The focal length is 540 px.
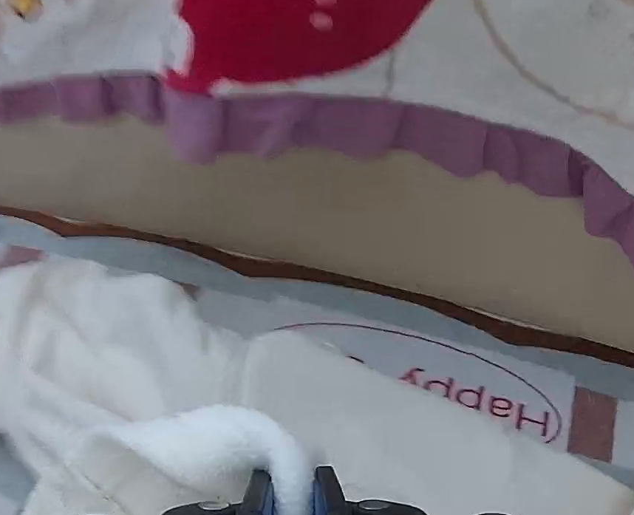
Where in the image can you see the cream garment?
[225, 436]

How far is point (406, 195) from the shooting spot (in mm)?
391

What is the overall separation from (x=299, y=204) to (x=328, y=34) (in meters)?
0.167

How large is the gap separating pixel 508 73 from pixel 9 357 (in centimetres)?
41.5

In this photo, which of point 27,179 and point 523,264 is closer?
point 523,264

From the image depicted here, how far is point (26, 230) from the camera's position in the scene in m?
0.569

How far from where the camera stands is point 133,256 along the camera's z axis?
0.529 metres

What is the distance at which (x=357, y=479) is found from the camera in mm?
342

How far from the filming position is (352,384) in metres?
0.378

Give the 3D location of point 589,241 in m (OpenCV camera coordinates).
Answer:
(0.193, -0.018, 0.358)

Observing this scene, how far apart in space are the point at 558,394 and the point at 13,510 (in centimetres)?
46.5

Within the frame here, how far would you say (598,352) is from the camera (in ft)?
1.449

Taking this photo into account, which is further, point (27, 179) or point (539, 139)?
point (27, 179)

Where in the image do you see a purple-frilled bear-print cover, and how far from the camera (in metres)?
[594, 29], 0.248 metres

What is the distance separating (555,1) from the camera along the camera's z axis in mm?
247

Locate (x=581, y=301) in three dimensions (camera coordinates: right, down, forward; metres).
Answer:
(0.214, 0.028, 0.408)

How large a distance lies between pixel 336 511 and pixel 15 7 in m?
0.422

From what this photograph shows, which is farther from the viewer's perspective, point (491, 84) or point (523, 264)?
point (523, 264)

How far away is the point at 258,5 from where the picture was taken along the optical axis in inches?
11.23
